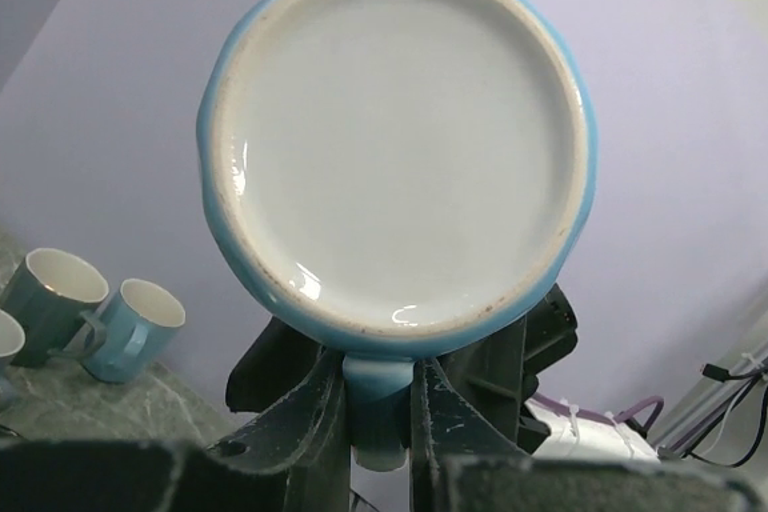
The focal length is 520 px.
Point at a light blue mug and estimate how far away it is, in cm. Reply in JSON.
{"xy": [396, 128], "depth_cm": 9.6}
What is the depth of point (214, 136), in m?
0.10
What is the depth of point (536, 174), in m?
0.10
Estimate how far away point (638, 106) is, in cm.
68.8
